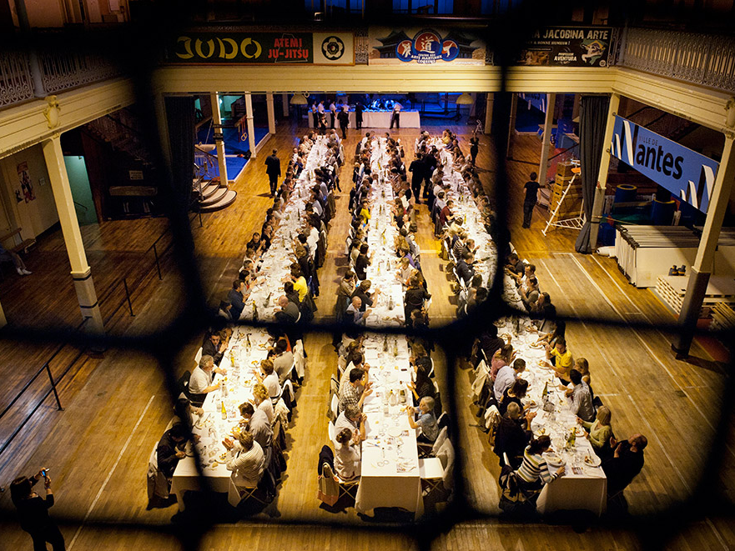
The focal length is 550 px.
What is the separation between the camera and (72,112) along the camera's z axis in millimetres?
6990

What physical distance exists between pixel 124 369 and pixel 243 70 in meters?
5.04

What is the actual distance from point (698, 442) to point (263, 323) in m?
5.03

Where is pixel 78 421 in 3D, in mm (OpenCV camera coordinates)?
(-3315, 1672, 6308)

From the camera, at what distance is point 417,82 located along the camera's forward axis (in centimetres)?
912

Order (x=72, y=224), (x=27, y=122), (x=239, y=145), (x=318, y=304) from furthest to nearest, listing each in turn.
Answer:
(x=239, y=145) > (x=318, y=304) > (x=72, y=224) > (x=27, y=122)

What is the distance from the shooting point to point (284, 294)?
23.0 ft

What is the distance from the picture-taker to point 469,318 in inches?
286

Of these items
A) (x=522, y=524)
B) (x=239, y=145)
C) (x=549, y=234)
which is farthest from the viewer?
(x=239, y=145)

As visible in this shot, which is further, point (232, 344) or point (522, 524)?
point (232, 344)

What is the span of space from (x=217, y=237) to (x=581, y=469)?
8414 mm

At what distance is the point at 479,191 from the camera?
10.7m

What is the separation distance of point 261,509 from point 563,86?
26.2 ft

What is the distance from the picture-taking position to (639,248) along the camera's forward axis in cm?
912

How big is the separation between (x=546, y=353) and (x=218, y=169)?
11.9m

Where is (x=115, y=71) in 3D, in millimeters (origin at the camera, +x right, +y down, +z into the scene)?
(-3726, -3022, 8156)

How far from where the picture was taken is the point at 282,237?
888 centimetres

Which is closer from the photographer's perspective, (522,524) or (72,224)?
(522,524)

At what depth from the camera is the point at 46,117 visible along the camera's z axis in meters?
6.40

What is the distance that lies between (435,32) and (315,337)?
16.9 feet

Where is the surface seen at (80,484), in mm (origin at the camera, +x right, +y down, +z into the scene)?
(-2849, 2079, 5468)

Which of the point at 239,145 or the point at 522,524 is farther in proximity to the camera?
the point at 239,145

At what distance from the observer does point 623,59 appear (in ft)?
29.4
